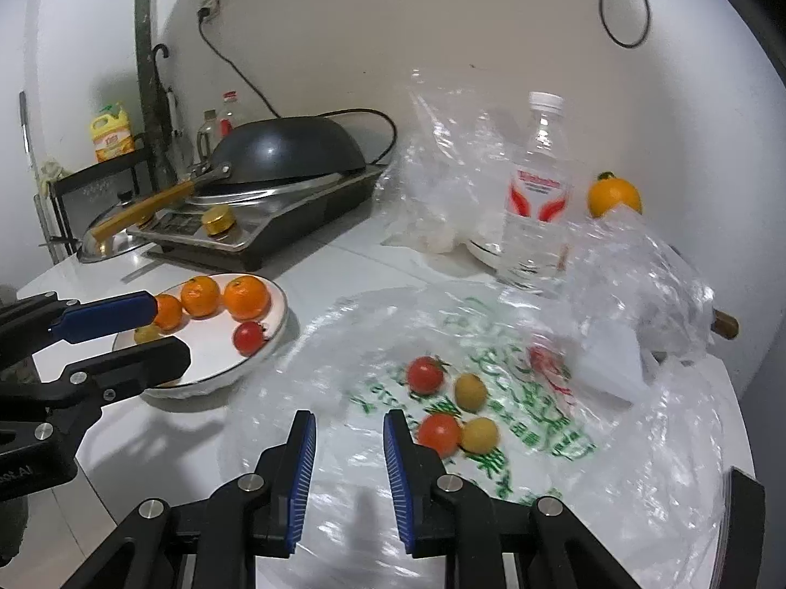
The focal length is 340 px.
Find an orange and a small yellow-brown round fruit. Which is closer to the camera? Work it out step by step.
Orange: at (246, 296), depth: about 30.1 cm
Small yellow-brown round fruit: at (478, 433), depth: about 19.2 cm
Depths: 19.2 < 30.1
Answer: small yellow-brown round fruit
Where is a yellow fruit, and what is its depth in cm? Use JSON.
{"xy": [608, 190], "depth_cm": 35.0}
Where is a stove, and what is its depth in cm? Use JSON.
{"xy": [276, 215], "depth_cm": 37.3}
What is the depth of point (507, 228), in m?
0.28
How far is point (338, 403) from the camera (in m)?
0.23
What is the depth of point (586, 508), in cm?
14.1
